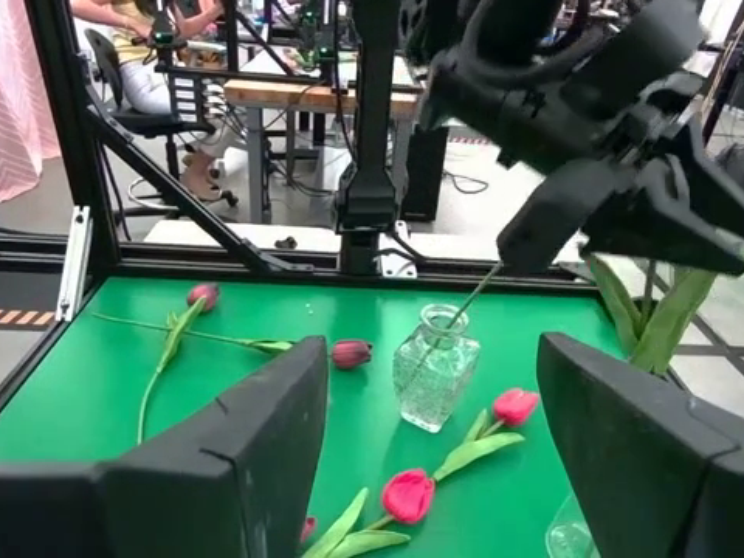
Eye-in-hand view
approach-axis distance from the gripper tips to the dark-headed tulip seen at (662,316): 0.21 m
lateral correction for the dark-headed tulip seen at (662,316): Right
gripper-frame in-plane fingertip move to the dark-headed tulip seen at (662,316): 0.18 m to the right, then 0.09 m down
